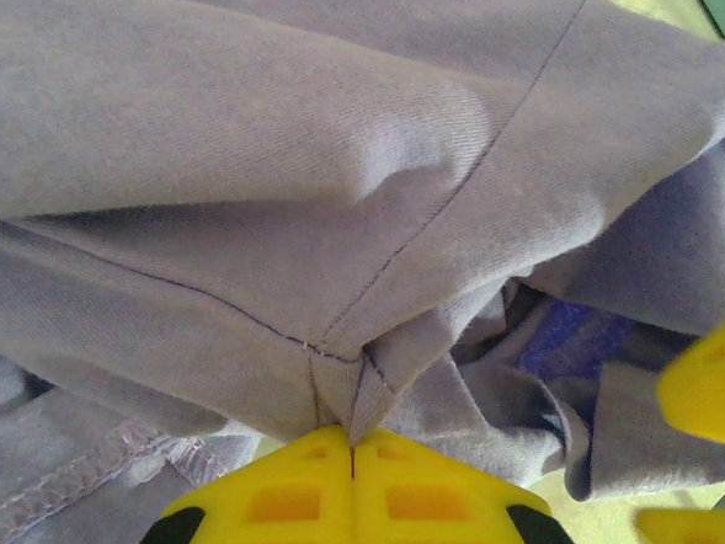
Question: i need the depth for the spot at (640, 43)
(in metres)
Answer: Estimated at 0.111 metres.

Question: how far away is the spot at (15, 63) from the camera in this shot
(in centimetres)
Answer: 6.8 centimetres.

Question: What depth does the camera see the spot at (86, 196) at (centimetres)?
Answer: It's about 6.9 centimetres away.

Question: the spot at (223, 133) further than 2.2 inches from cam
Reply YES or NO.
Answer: YES

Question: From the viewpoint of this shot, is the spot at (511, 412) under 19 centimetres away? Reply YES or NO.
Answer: YES

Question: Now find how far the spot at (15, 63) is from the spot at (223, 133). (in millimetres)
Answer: ~31 millimetres

